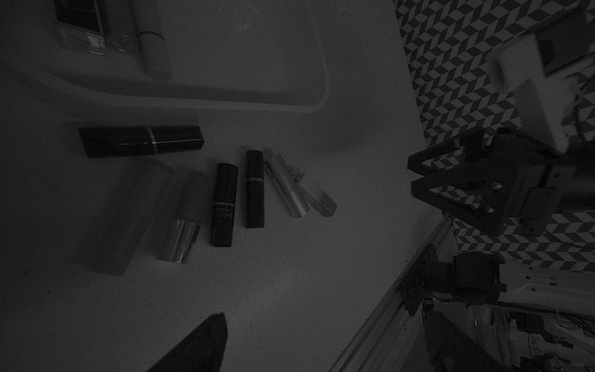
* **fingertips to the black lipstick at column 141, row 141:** 181mm
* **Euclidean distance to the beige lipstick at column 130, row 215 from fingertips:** 160mm
